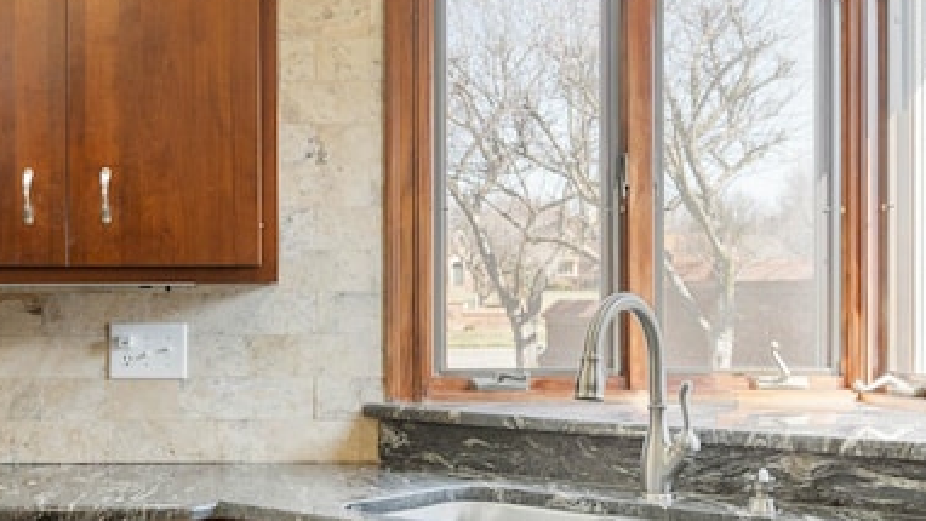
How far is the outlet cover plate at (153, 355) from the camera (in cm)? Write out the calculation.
Edge pixels: (107, 351), (189, 351)
Physical size ≈ 18.4 cm
Size in pixels = 189 - 107 = 82 px
Focal length ≈ 1200 px
Distance = focal length × physical size / size in pixels = 1200 × 18.4 / 82 = 269.3 cm
